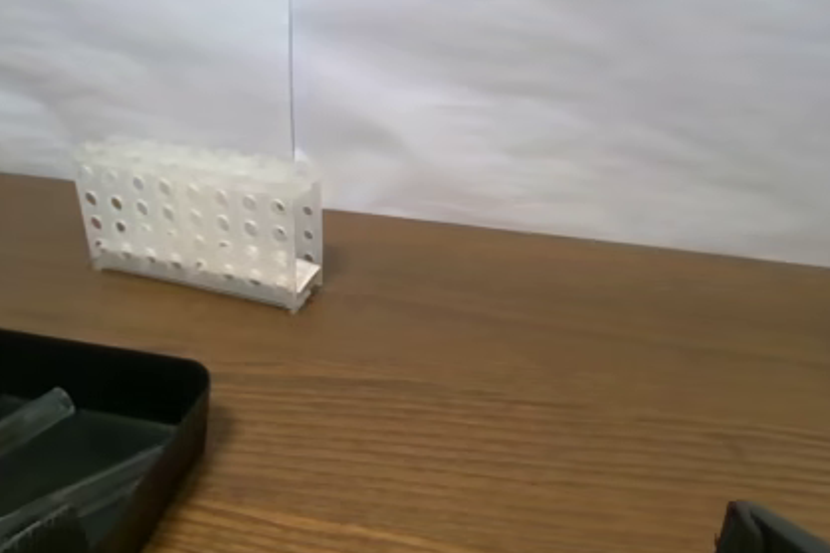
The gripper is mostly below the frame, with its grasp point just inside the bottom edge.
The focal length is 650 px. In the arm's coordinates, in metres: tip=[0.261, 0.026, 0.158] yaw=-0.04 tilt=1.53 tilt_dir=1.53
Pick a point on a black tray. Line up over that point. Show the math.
Black tray: at (138, 392)
Going straight down, the gripper lands: below the image
Error right in the image ≈ -0.140 m
Error up in the image ≈ 0.222 m
Image right, in the arm's axes = (cos(yaw), sin(yaw)) = (cos(-0.04), sin(-0.04)) = (0.999, -0.040)
Image up, in the arm's axes = (-sin(yaw), cos(yaw)) = (0.040, 0.999)
Move = error right * image right + error up * image up = -0.140 * (0.999, -0.040) + 0.222 * (0.040, 0.999) = (-0.131, 0.227) m
New position = tip + move = (0.261, 0.026) + (-0.131, 0.227) = (0.130, 0.253) m
Distance to move = sqrt((-0.131)^2 + 0.227^2) = 0.262 m
Lined up before the move (within 0.02 m)? 0.262 >= 0.02, so no
